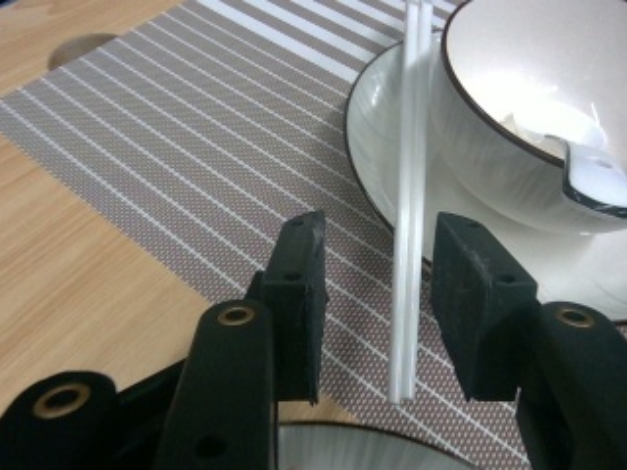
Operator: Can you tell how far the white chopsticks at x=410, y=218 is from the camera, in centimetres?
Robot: Around 15.3 cm
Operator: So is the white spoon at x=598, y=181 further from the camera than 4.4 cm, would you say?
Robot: Yes
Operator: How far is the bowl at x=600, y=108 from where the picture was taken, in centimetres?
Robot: Around 18.7 cm
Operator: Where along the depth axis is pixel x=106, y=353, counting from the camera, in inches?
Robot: Around 6.5 in
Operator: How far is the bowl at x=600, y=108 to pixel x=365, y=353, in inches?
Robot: Around 6.1 in
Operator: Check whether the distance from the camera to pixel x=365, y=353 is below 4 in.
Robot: No
